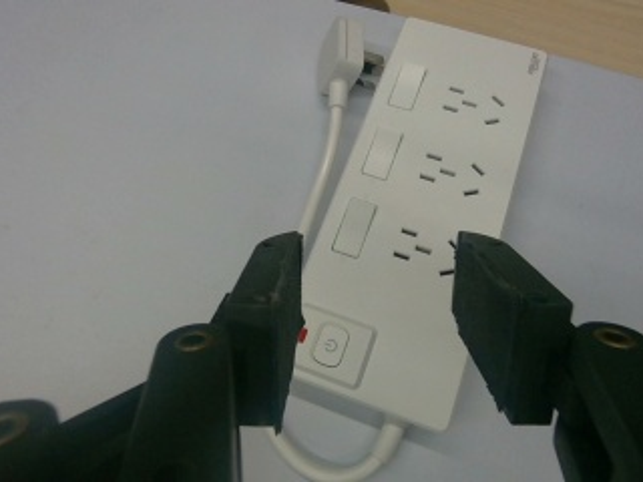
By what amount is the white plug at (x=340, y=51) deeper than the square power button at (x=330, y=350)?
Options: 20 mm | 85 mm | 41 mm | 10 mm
41 mm
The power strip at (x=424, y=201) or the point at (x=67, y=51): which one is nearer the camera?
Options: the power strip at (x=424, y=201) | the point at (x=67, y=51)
the power strip at (x=424, y=201)
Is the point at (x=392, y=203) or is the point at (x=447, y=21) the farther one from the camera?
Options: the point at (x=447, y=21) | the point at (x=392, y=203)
the point at (x=447, y=21)
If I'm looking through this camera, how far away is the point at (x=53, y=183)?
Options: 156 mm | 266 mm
266 mm
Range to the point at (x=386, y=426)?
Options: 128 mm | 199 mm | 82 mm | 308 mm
199 mm
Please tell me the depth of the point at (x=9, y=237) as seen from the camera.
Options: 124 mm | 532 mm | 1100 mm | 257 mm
257 mm
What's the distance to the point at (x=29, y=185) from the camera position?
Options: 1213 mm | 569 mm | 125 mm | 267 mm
267 mm
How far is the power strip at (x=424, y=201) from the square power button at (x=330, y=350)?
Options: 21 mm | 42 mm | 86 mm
86 mm
